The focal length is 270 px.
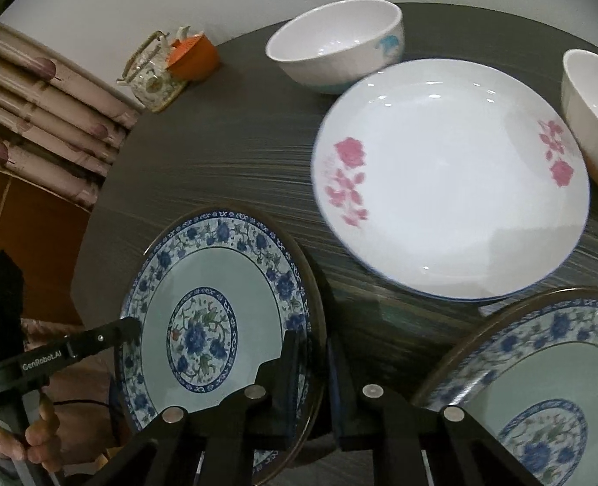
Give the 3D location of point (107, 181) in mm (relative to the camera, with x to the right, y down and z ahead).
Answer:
(-417, -147, 465)

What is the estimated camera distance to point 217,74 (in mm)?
358

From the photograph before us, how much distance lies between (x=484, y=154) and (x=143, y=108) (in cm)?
105.2

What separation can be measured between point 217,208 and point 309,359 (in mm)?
119

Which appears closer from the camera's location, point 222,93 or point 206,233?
point 206,233

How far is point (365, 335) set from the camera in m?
0.143

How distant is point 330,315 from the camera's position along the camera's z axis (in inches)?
6.19

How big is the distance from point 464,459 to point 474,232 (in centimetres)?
12.1

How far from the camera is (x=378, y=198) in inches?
6.27

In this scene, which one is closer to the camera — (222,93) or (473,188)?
(473,188)

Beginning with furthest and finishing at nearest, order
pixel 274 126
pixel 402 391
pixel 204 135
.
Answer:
pixel 204 135, pixel 274 126, pixel 402 391

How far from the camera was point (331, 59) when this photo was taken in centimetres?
15.4

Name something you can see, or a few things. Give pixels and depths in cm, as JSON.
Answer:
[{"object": "orange cup", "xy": [194, 57], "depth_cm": 32.0}]

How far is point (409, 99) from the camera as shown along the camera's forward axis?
16.3 cm

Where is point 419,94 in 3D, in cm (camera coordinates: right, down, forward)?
(8.5, -11.2, 16.0)

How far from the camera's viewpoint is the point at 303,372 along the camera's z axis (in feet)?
0.378

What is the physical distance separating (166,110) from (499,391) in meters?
0.571

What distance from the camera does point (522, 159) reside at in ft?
0.392
